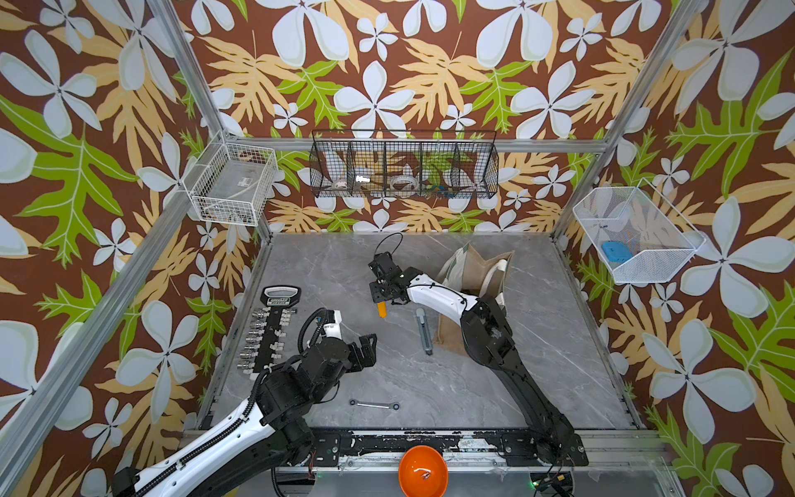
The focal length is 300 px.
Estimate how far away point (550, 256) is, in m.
1.17
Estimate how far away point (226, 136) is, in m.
0.92
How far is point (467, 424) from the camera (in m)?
0.80
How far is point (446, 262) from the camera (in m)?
0.93
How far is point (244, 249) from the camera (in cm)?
110.5
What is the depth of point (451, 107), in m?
0.87
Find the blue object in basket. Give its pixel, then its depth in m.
(615, 251), 0.824 m
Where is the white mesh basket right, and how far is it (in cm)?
(640, 238), 83.1 cm
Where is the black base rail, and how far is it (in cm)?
(355, 447), 76.1 cm
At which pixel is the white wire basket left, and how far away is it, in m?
(230, 183), 0.861 m
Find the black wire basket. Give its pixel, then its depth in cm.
(427, 164), 98.2 cm
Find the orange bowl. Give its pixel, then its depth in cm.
(422, 471), 72.0 cm
